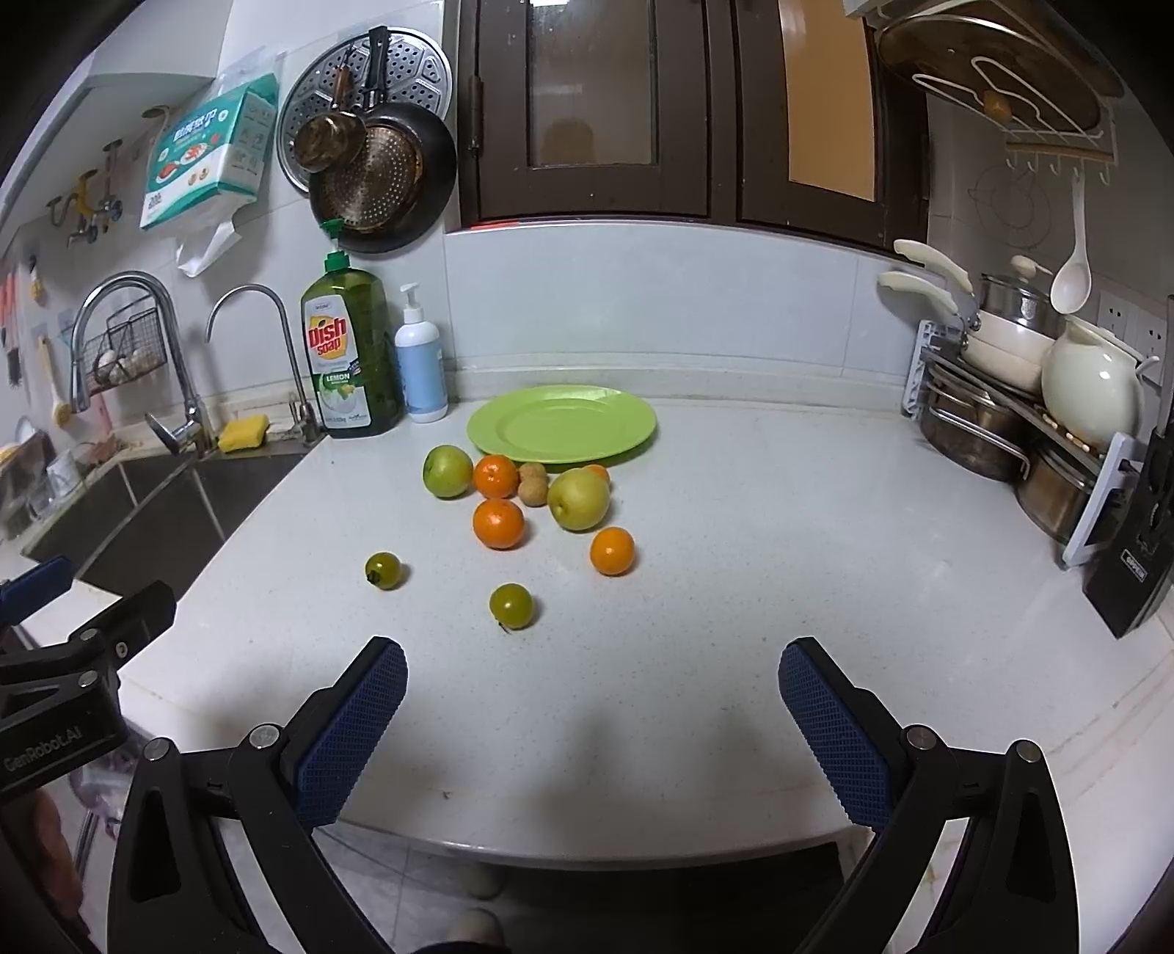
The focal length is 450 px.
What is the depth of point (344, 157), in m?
0.39
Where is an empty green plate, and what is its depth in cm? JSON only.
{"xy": [562, 425], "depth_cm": 54.4}
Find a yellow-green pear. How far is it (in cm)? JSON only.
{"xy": [578, 500], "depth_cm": 35.5}
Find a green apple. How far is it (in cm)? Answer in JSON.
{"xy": [448, 470], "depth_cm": 39.8}
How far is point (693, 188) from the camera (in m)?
0.53
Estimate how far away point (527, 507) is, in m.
0.41
